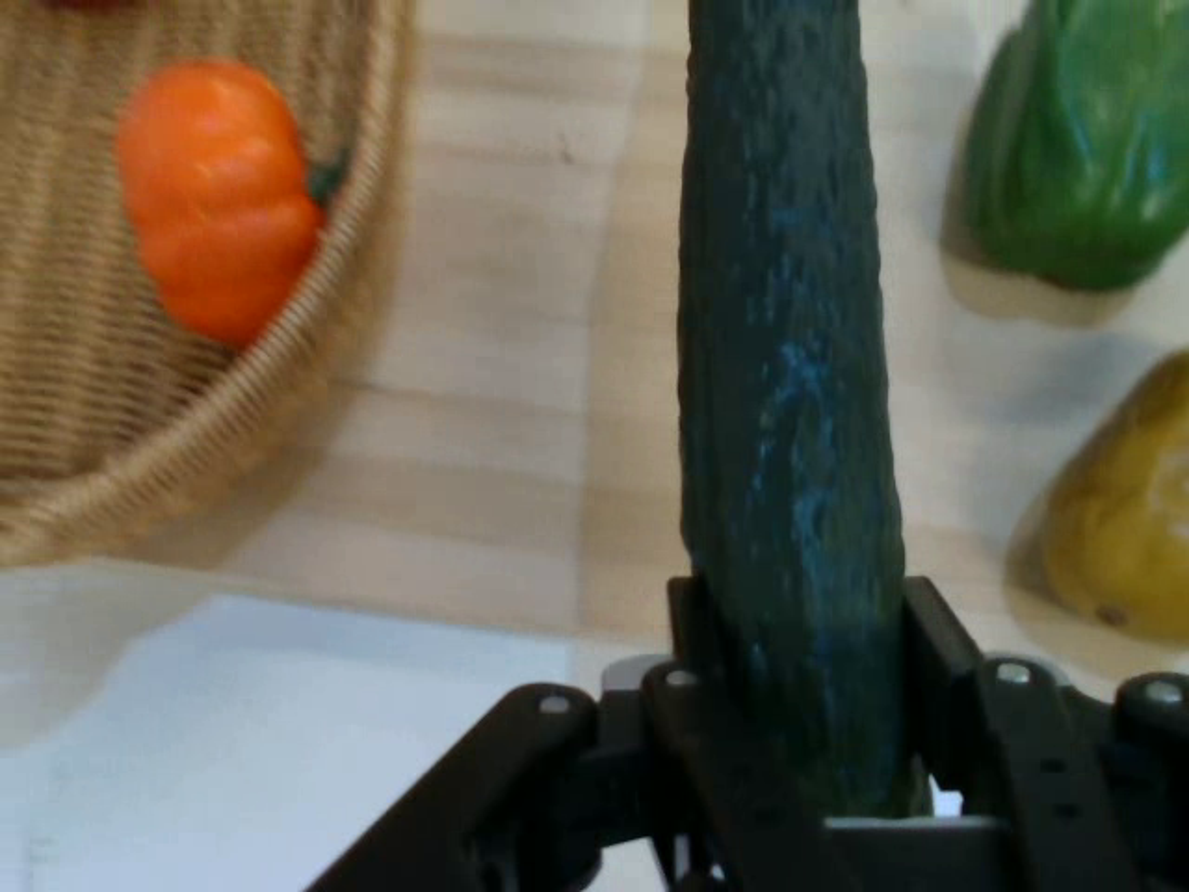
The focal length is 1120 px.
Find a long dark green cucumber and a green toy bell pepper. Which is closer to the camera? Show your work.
Long dark green cucumber: pixel (790, 506), depth ≈ 16.1 cm
Green toy bell pepper: pixel (1080, 131), depth ≈ 32.2 cm
Comparison: 16.1 < 32.2
Closer: long dark green cucumber
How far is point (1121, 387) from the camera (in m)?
0.359
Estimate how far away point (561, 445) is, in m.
0.372
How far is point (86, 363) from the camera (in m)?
0.386
